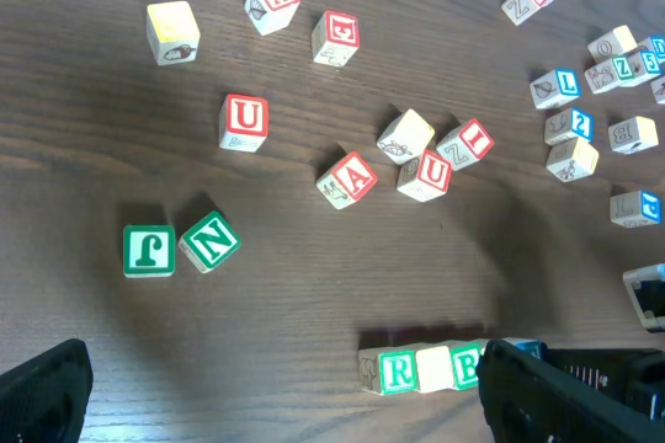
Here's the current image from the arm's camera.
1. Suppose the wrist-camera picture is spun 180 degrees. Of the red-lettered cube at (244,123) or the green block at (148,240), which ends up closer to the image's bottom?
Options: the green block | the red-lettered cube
the red-lettered cube
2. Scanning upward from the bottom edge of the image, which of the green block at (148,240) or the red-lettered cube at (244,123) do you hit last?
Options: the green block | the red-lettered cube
the red-lettered cube
